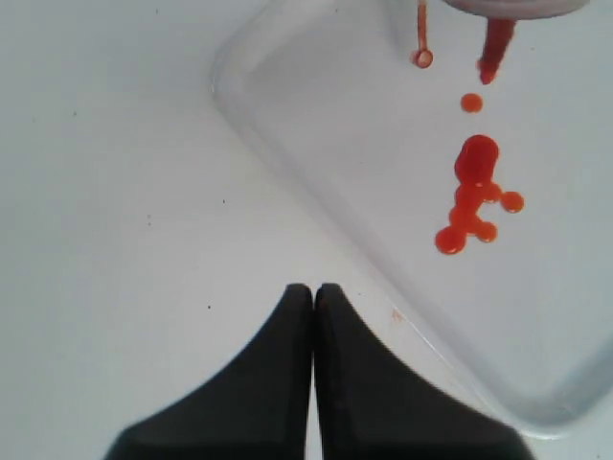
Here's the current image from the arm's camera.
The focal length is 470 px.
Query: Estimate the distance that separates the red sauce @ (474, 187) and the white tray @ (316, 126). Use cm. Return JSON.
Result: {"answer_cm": 8.9}
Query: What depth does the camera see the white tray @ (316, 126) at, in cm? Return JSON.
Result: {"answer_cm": 25.8}
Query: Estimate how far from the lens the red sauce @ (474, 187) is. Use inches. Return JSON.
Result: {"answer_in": 9.5}
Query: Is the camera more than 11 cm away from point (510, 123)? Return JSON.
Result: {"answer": true}
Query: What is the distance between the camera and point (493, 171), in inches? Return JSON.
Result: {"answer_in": 9.6}
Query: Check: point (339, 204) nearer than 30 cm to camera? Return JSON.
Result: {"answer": true}
